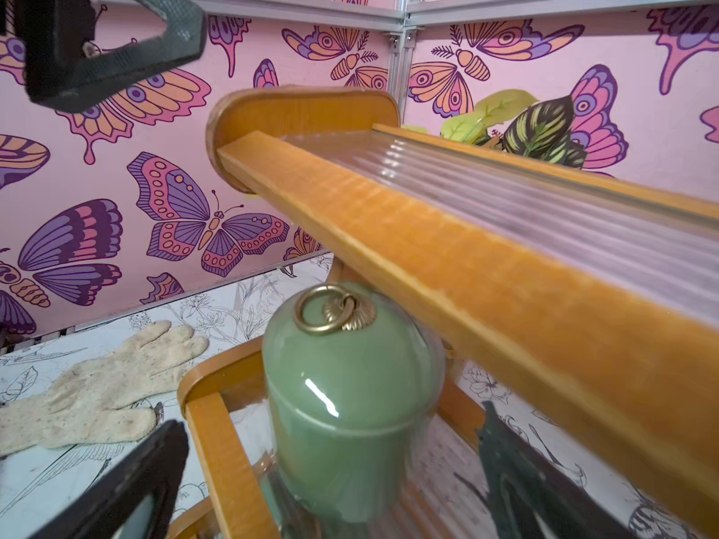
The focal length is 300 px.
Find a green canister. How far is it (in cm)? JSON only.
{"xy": [354, 364], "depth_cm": 11.0}
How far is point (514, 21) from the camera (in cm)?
44.5
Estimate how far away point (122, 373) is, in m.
0.37
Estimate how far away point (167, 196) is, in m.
0.50
